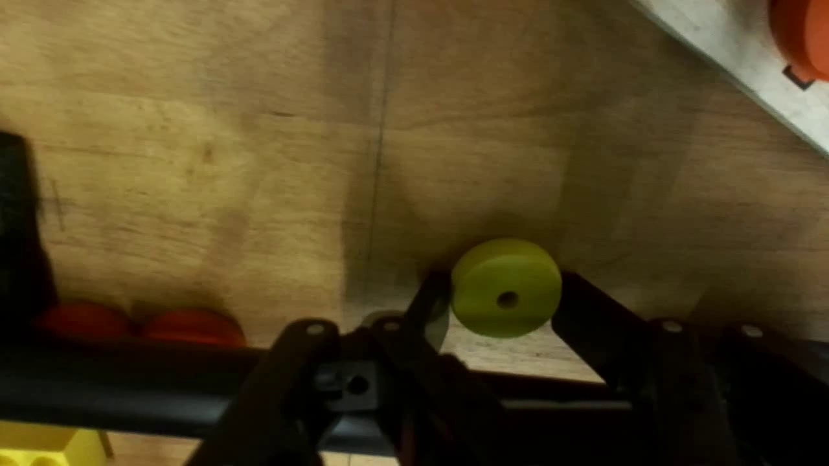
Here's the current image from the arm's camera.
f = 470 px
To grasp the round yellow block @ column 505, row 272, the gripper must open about 3.5 cm.
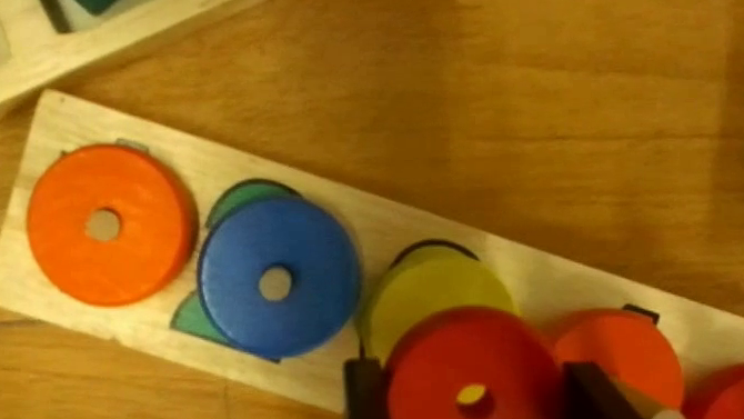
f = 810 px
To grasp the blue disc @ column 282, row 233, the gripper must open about 3.7 cm.
